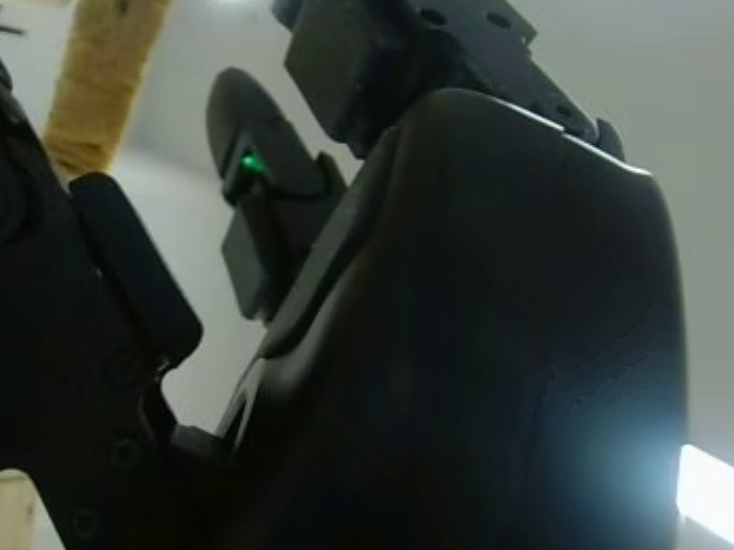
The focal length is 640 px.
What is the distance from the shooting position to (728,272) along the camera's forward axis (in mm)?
1866

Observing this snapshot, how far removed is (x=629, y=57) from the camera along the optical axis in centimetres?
206.9

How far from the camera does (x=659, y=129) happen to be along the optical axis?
200.8 centimetres

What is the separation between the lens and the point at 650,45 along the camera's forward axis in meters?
2.022

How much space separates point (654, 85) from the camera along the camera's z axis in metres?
2.012

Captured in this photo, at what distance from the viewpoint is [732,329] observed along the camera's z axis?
6.084 feet

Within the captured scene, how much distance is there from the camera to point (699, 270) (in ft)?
6.306
